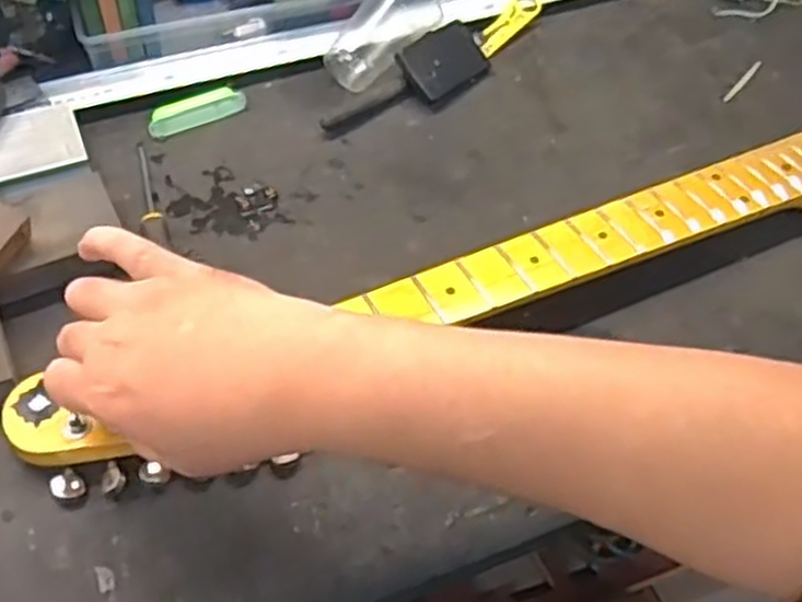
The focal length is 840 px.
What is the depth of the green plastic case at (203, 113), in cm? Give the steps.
Endpoints: (147, 127), (245, 96)
Real size ≈ 8.2 cm
Size in pixels = √((245 - 147)² + (127 - 96)²) = 103 px
Depth = focal length × real size / size in pixels = 840 × 8.2 / 103 = 66.9 cm
